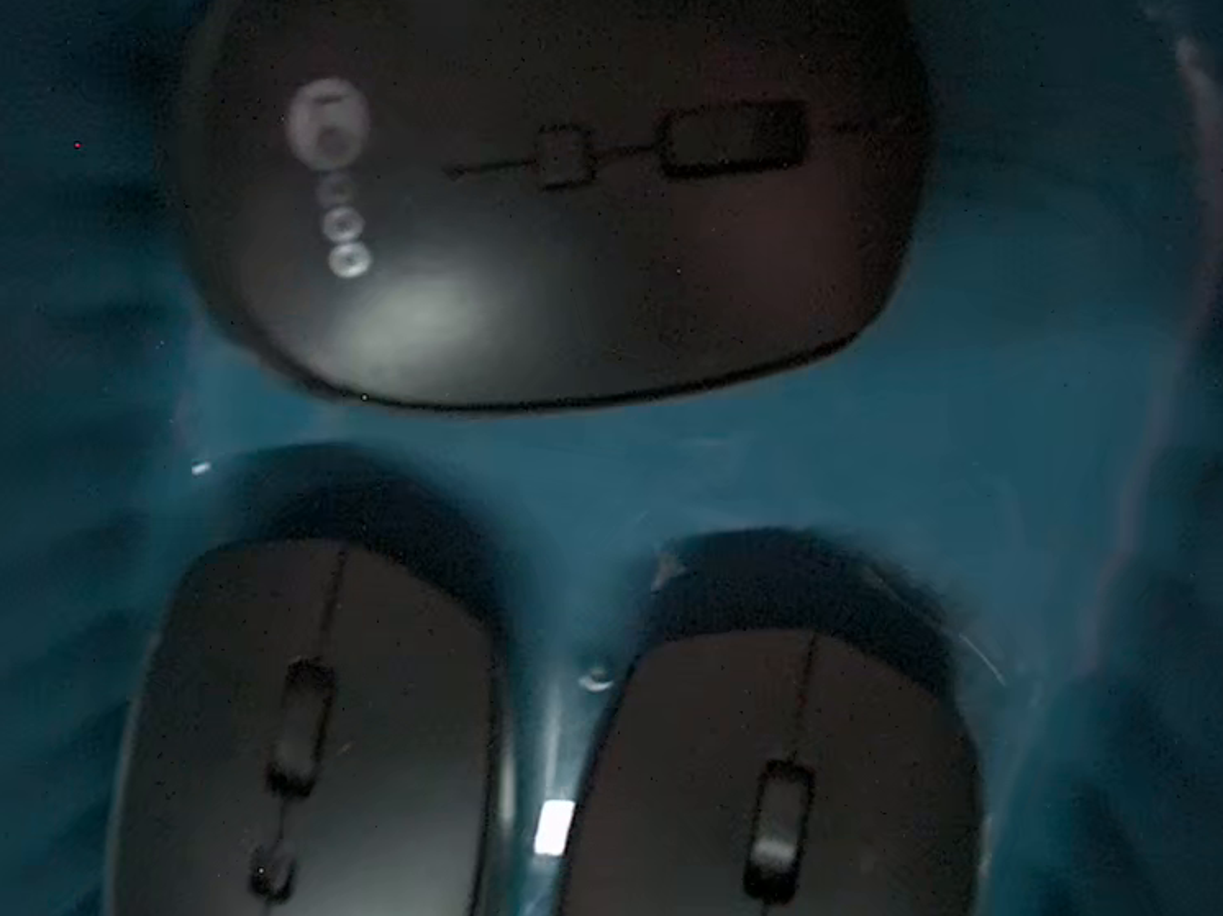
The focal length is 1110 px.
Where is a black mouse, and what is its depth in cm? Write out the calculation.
Pixel: (551, 126)
Endpoints: (173, 171), (927, 121)
Span in the image = sqrt((927 - 173)^2 + (171 - 121)^2) = 756 px
Physical span: about 9.1 cm
Distance from the camera = focal length * physical span / span in the image = 1110 * 9.1 / 756 = 13.4 cm
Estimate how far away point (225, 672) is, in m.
0.158
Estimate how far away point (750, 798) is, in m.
0.149
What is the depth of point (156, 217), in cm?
15.3
